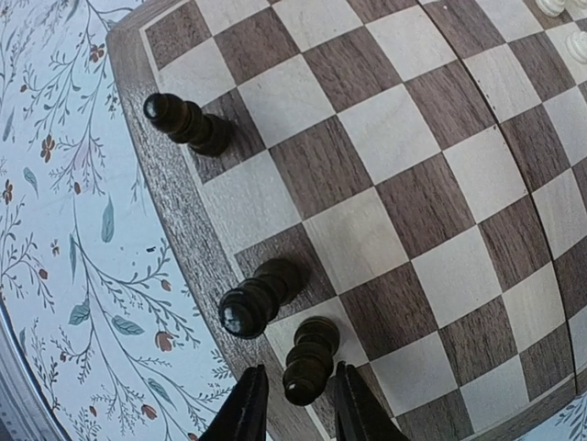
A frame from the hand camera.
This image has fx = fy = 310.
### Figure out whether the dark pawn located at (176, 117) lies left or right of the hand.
left

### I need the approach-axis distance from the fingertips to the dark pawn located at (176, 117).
2.8 centimetres

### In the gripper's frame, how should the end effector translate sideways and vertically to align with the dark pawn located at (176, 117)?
3.6 centimetres to the left, then 7.8 centimetres up

